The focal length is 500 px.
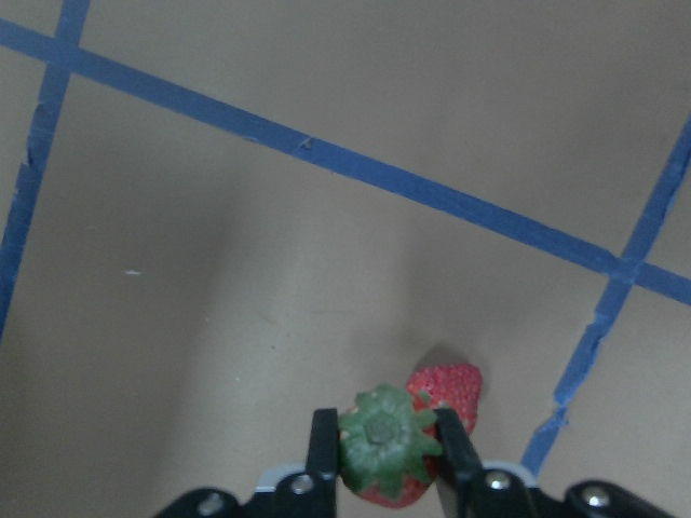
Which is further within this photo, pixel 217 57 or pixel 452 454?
pixel 217 57

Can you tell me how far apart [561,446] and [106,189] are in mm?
219

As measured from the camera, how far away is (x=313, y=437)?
0.139 m

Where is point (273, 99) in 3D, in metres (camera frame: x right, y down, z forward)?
(-0.028, -0.062, 0.193)

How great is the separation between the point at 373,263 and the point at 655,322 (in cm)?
11.9

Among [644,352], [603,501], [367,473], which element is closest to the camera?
[603,501]

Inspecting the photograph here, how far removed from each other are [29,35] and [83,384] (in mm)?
142

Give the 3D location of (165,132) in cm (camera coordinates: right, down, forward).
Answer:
(-7.1, -5.0, 19.6)

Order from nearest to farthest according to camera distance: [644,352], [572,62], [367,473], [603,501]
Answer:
1. [603,501]
2. [367,473]
3. [572,62]
4. [644,352]

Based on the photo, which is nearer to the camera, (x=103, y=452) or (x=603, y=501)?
(x=603, y=501)

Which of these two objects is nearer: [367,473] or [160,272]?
[367,473]

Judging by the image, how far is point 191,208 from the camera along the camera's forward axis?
20.1 centimetres

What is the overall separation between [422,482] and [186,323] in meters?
0.122

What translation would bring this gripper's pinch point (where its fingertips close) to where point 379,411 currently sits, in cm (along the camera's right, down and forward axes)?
(-0.3, -1.6, -2.3)

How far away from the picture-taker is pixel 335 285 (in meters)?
0.205

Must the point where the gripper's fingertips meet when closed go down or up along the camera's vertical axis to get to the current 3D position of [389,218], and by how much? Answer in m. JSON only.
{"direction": "up", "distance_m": 0.075}

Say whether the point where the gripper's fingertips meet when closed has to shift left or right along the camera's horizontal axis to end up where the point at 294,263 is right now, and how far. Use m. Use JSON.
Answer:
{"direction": "left", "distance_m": 0.034}

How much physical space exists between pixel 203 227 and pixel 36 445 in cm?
12.7

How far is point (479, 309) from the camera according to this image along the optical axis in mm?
206

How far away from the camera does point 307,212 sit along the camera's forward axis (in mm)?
200

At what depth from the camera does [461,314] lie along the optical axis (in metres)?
0.207

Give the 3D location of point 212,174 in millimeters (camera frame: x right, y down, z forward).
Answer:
(-53, -34, 198)

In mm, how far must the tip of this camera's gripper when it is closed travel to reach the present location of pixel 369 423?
29

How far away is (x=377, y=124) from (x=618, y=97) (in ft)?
0.302

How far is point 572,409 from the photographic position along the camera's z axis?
21.4 centimetres

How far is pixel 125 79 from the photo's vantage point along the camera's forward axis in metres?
0.192

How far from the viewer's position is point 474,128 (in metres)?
0.193
